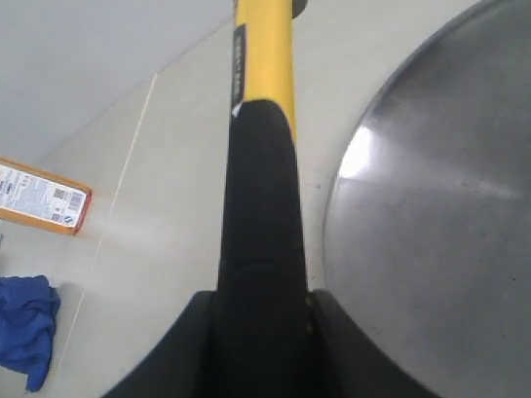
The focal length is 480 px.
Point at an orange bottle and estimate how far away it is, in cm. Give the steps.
Location: (15, 194)
Edges: (6, 220), (22, 164)
Apparent size = √((22 - 6)² + (220 - 164)²) = 58 px
Real size ≈ 8.9 cm
Depth = focal length × real size / apparent size = 480 × 8.9 / 58 = 73.7 cm
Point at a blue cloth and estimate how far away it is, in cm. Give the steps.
Location: (18, 330)
Edges: (12, 370), (27, 276)
Apparent size = √((27 - 12)² + (370 - 276)²) = 95 px
Real size ≈ 14.4 cm
Depth = focal length × real size / apparent size = 480 × 14.4 / 95 = 72.8 cm
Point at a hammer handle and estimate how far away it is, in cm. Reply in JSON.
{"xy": [260, 171], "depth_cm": 10.8}
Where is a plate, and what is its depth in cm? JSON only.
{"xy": [453, 221], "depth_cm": 22.6}
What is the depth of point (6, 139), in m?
1.280
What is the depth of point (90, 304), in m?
0.619
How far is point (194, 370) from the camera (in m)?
0.081
